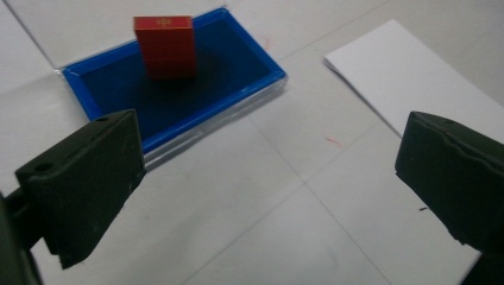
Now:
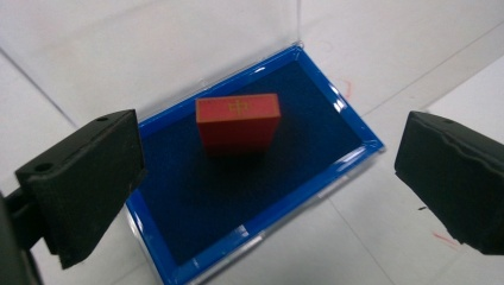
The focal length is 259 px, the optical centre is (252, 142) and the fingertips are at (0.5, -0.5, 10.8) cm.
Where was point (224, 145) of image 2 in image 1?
[160, 64]
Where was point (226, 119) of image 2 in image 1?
[154, 29]
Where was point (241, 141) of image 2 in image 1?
[173, 60]
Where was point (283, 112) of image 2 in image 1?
[211, 51]
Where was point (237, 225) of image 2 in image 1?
[171, 123]
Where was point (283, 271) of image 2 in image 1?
[210, 163]
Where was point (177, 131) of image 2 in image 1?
[127, 64]
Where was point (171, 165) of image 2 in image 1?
[121, 85]
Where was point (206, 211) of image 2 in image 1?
[148, 115]
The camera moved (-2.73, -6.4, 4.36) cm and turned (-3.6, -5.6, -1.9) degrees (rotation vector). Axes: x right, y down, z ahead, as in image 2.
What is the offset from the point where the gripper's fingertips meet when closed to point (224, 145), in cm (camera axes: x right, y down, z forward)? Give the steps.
Same point in image 1: (160, 64)
Lens distortion: small
With the camera's turn undone = (160, 64) rotated by (3.6, 5.6, 1.9) degrees = (189, 46)
Disparity in y = 46 − 145 = -99 px
Pixels from centre = 46 − 142 = -96 px
Depth = (focal length × move down − pixels from centre × move ahead) / disparity = (259 × (-6.4) − (-96) × 4.36) / (-99) = (-1657.6 − (-418.56)) / (-99) = -1239.04 / (-99) = 12.5 cm
Right of the camera = (x − centre x) × depth / focal length = (224 − 252) × 12.5 / 259 = -1.4 cm
Down from the camera = (y − centre y) × depth / focal length = (145 − 142) × 12.5 / 259 = 0.1 cm
From the fingertips = (right, down, depth) − fingertips = (-1.4, 0.1, 12.5) − (0.5, -0.5, 10.8) = (-1.9, 0.6, 1.7) cm
Between the fingers? maybe
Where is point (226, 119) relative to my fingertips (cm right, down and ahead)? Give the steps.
Same point in image 1: (154, 29)
Lens distortion: small
With the camera's turn undone = (154, 29) rotated by (3.6, 5.6, 1.9) degrees = (184, 10)
Disparity in y = 10 − 119 = -109 px
Pixels from centre = 10 − 142 = -132 px
Depth = (focal length × move down − pixels from centre × move ahead) / disparity = (259 × (-6.4) − (-132) × 4.36) / (-109) = (-1657.6 − (-575.52)) / (-109) = -1082.08 / (-109) = 9.9 cm
Right of the camera = (x − centre x) × depth / focal length = (226 − 252) × 9.9 / 259 = -1.0 cm
Down from the camera = (y − centre y) × depth / focal length = (119 − 142) × 9.9 / 259 = -0.9 cm
From the fingertips = (right, down, depth) − fingertips = (-1.0, -0.9, 9.9) − (0.5, -0.5, 10.8) = (-1.5, -0.4, -0.9) cm
Between the fingers? yes
